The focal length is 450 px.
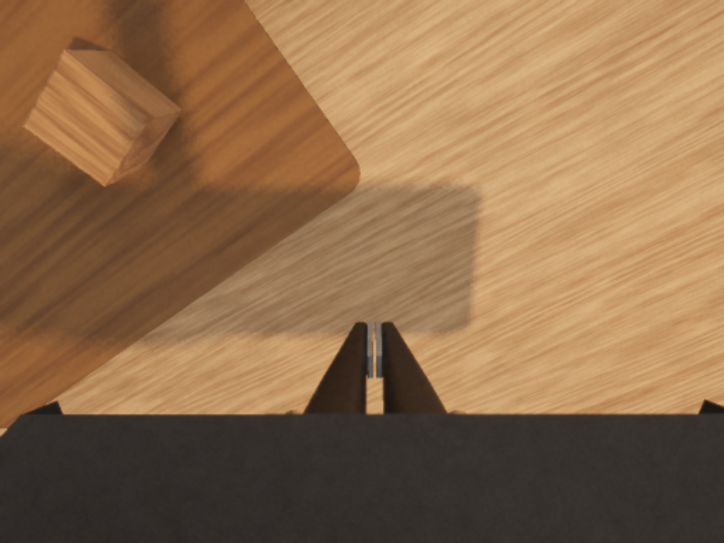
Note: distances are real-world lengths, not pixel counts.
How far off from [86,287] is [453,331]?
0.177 metres

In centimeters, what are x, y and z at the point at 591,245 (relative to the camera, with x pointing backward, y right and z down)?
(-20.3, 10.3, -1.2)

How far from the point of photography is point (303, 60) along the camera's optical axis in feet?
0.569

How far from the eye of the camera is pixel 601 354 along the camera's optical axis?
0.227m

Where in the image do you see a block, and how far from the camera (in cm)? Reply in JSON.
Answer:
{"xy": [101, 115], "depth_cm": 15.1}

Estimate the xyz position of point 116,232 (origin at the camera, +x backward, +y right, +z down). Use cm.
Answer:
(-20.3, -11.0, -1.7)

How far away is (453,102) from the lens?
17.9cm

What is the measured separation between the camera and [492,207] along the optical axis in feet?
0.644

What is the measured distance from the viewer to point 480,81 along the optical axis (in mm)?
175

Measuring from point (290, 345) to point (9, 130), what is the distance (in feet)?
0.493

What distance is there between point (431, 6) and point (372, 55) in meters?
0.027

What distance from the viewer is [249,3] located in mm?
166

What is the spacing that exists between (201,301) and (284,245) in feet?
0.171

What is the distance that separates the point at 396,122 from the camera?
0.182m

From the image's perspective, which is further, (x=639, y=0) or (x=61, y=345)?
(x=61, y=345)

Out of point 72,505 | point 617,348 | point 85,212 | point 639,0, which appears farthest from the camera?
point 617,348

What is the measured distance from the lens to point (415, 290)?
0.703ft
